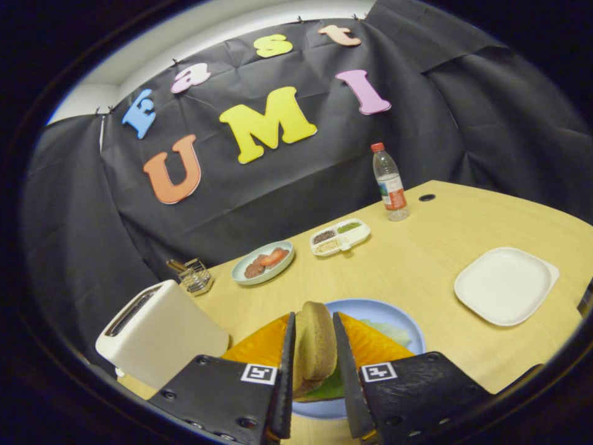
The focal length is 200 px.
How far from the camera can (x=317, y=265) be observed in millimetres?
454

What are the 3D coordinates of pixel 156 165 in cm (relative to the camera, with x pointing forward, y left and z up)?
(75.4, 70.0, 32.0)

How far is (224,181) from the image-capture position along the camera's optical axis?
31.38 inches

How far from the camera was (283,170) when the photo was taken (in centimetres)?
79.6

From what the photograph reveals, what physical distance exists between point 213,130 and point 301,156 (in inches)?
17.06

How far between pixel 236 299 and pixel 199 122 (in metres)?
0.857

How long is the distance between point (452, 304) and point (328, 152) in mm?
762

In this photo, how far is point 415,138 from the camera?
0.750 metres

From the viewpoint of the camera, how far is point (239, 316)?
36.3 centimetres

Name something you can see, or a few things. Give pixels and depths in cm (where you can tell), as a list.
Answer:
- leafy greens (330, 389)
- blue plate (406, 330): 17.0 cm
- water bottle (390, 182)
- worktop (443, 241): 31.6 cm
- bare white tray (504, 285)
- green plate (242, 270): 57.6 cm

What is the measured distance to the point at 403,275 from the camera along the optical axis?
290 mm

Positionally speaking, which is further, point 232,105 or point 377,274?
point 232,105

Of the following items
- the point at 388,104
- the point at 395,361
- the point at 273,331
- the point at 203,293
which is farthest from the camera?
the point at 388,104

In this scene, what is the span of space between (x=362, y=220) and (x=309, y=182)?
12.61 inches

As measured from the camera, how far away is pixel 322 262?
45.9 centimetres

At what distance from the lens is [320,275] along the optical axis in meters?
0.407

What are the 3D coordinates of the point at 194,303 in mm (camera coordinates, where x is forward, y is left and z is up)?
(259, 166, -143)

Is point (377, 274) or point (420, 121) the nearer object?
point (377, 274)
